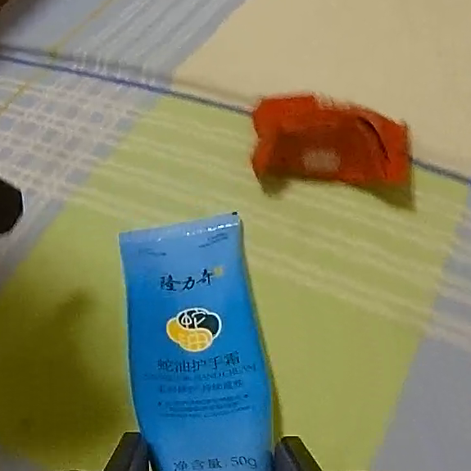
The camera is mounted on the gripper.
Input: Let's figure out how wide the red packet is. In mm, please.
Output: 30 mm
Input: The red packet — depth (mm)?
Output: Depth: 219 mm.
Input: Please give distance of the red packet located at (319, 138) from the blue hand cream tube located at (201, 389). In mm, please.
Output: It comes to 117 mm.
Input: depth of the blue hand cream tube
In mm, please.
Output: Roughly 146 mm.
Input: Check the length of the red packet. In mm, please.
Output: close to 60 mm
